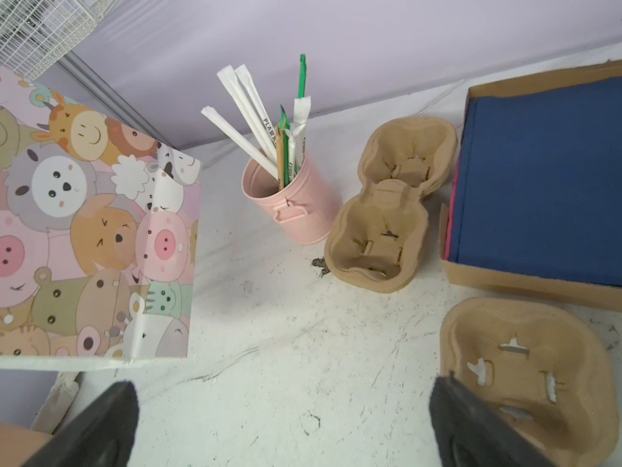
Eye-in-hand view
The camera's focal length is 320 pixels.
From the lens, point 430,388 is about 0.32 m away.
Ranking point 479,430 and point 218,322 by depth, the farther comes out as point 218,322.
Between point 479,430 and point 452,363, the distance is 0.23 m.
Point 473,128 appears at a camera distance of 0.37 m.
